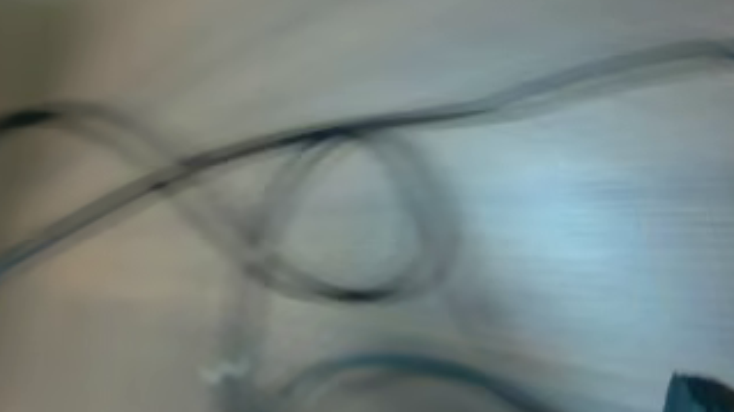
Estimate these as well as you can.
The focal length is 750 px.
Distance of pixel (270, 164) from the lens?
Answer:
Approximately 0.406 m.
Distance of pixel (684, 226) from the lens?
Answer:
Approximately 0.198 m.
Distance of pixel (364, 185) from the lens?
Answer:
Approximately 0.326 m.
Distance of pixel (28, 109) from the lens?
Answer:
Approximately 0.968 m.
Distance of pixel (723, 5) from the lens?
Answer:
Approximately 0.201 m.
Distance of pixel (682, 401) from the lens?
Answer:
Approximately 0.097 m.
Please tell me the depth of pixel (74, 327) as seen from the camera.
Answer:
Close to 0.649 m.
Kindly provide the distance between pixel (684, 226) and pixel (270, 164).
Answer:
Close to 0.250 m.
